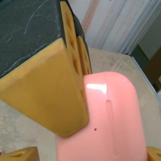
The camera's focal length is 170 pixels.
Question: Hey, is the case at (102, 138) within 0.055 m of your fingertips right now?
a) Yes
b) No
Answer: a

